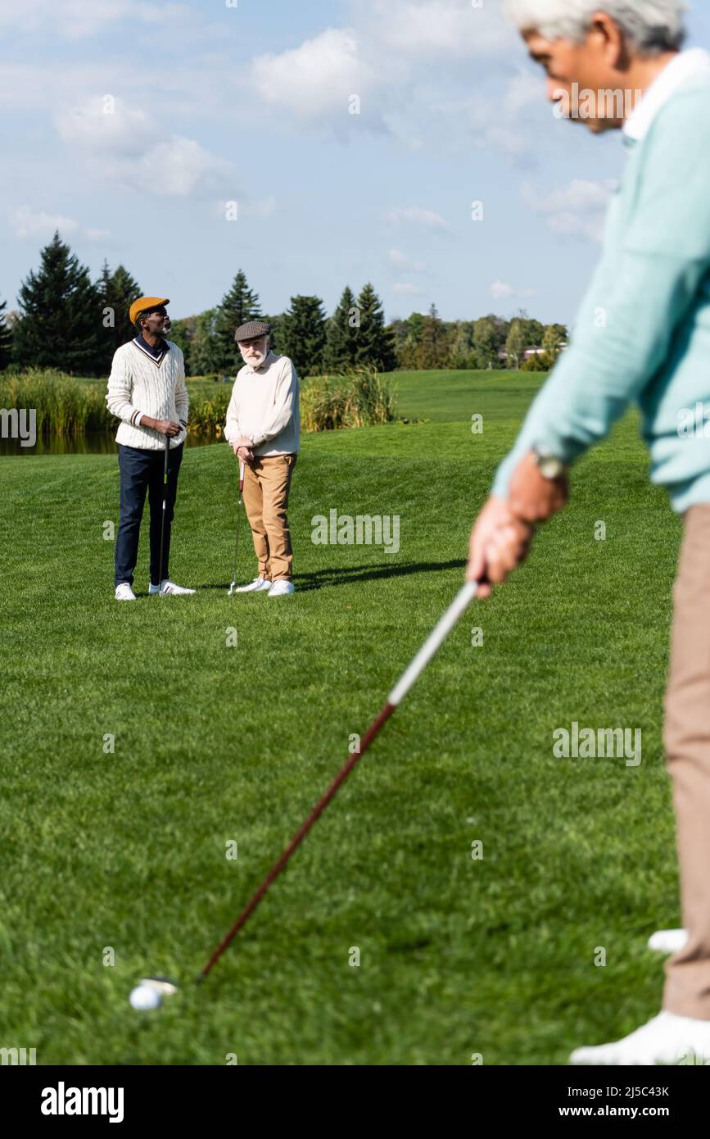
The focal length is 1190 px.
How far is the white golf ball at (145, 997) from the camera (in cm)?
287.9
